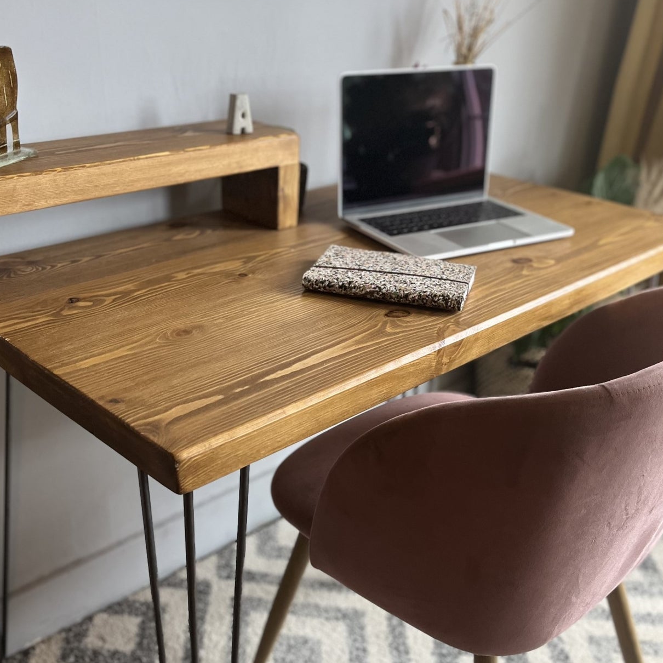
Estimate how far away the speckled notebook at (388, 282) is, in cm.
97.7
